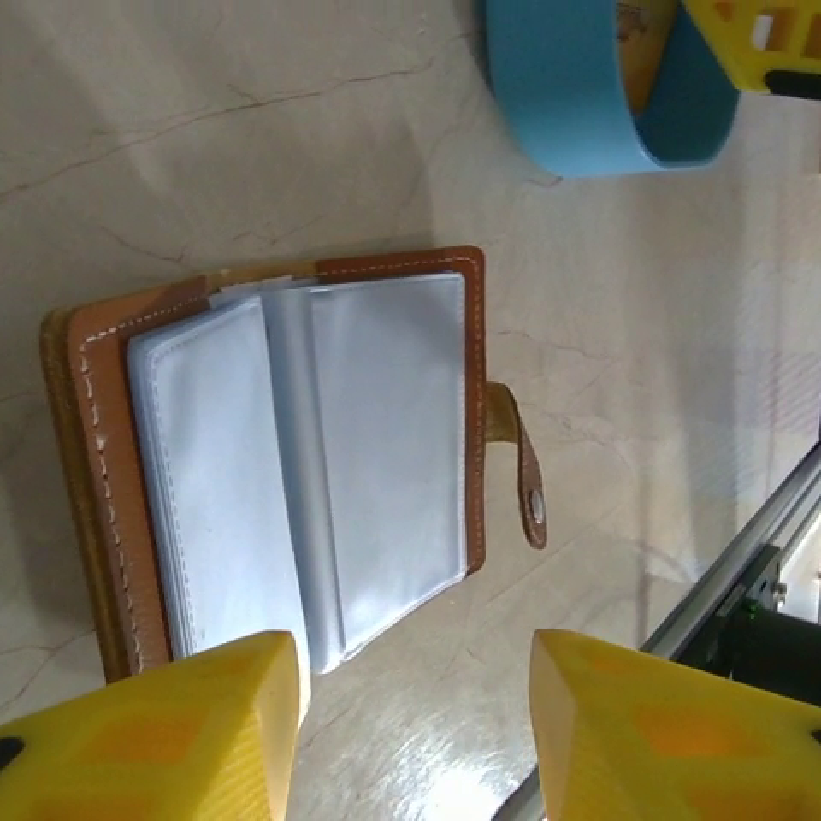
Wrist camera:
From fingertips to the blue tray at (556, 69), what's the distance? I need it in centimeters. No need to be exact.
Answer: Approx. 16 cm.
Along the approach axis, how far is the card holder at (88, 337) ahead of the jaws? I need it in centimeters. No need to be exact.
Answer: Approx. 4 cm.
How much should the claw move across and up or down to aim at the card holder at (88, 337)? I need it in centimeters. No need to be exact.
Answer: Left by 5 cm; up by 3 cm.
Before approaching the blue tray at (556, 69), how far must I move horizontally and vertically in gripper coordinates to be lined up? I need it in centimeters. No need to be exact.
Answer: Right by 4 cm; up by 8 cm.
